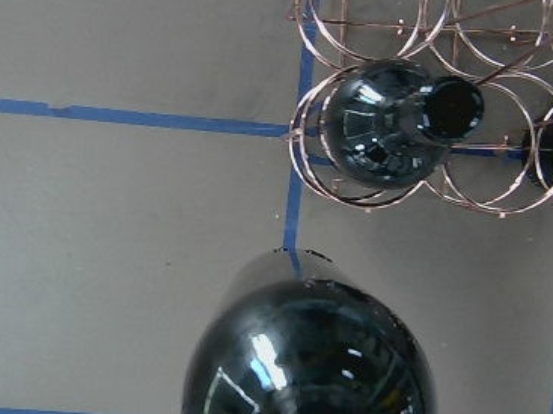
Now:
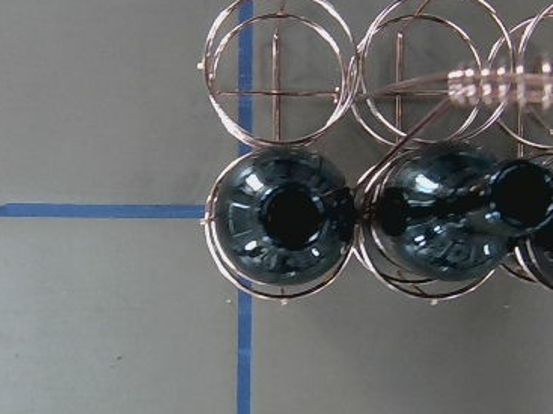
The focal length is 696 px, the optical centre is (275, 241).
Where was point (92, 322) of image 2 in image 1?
[146, 228]
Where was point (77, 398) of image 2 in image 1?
[125, 299]
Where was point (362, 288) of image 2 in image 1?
[407, 212]
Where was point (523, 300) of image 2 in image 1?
[546, 234]
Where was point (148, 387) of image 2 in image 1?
[194, 293]
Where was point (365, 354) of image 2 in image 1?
[399, 276]
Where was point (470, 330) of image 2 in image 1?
[496, 260]
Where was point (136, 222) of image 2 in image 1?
[196, 134]
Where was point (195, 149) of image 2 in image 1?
[258, 69]
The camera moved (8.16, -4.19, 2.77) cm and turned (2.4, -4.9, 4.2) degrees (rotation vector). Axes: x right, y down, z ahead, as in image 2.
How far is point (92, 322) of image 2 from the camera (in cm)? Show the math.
Same point in image 1: (146, 228)
Lens distortion: small
Corrected for the turn = (146, 228) rotated by (-2.4, 4.9, -4.2) degrees = (207, 264)
Shift in x = 207 - 92 = 115 px
Pixels from centre = 207 - 275 = -68 px
Depth = (focal length × move right - pixels from centre × move ahead) / shift = (696 × 8.16 - (-68) × 2.77) / 115 = (5679.36 - (-188.36)) / 115 = 5867.72 / 115 = 51.0 cm
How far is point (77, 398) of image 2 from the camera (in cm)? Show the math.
Same point in image 1: (125, 299)
Lens distortion: small
Corrected for the turn = (125, 299) rotated by (-2.4, 4.9, -4.2) degrees = (191, 336)
Shift in x = 191 - 77 = 114 px
Pixels from centre = 191 - 275 = -84 px
Depth = (focal length × move right - pixels from centre × move ahead) / shift = (696 × 8.16 - (-84) × 2.77) / 114 = (5679.36 - (-232.68)) / 114 = 5912.04 / 114 = 51.9 cm
